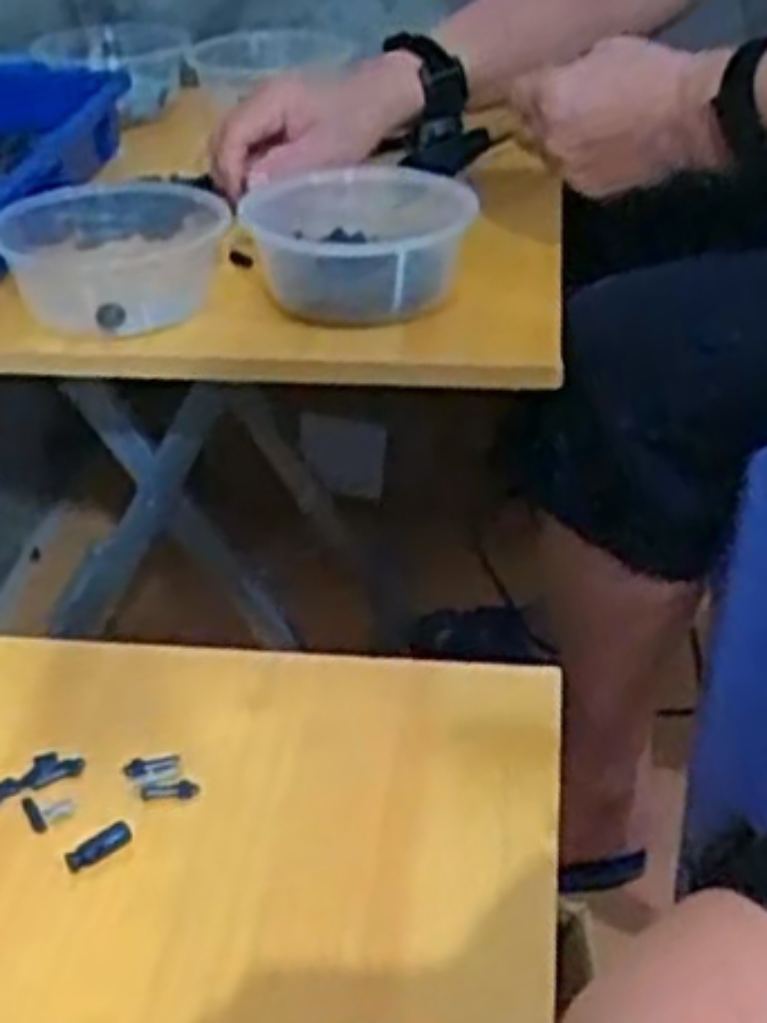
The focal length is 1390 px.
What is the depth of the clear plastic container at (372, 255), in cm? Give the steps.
Opposite edges: (244, 231), (480, 205)
Actual span: about 14.0 cm
Span in the image = sqrt((480 - 244)^2 + (231 - 205)^2) = 237 px
Distance = focal length * actual span / span in the image = 1390 * 14.0 / 237 = 82.1 cm
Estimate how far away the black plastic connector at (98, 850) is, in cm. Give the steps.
Opposite edges: (67, 868), (131, 826)
Actual span: about 2.5 cm
Span in the image = sqrt((131 - 67)^2 + (868 - 826)^2) = 77 px
Distance = focal length * actual span / span in the image = 1390 * 2.5 / 77 = 45.1 cm
